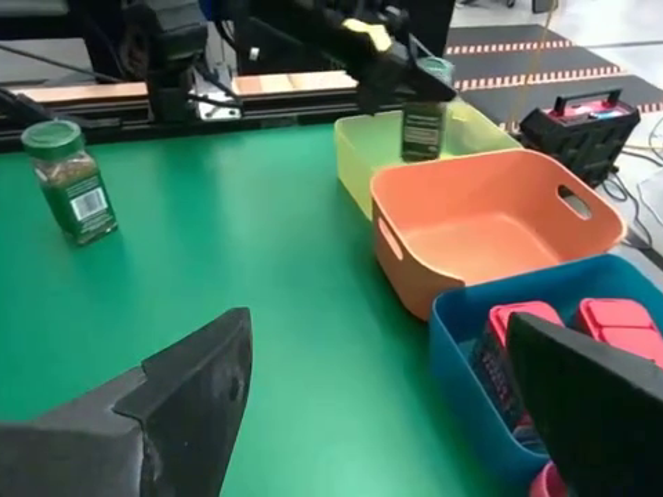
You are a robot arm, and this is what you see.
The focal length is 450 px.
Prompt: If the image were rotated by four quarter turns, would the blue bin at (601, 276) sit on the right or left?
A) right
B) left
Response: A) right

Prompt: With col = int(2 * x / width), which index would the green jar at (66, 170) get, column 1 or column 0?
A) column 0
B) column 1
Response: A) column 0

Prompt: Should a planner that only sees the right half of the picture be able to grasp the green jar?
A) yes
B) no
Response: B) no

